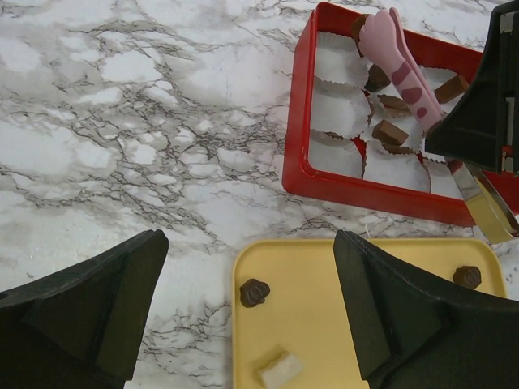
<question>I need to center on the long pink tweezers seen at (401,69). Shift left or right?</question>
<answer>Should be right.</answer>
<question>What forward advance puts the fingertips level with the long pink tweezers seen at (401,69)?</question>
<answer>Roughly 19.2 centimetres.</answer>
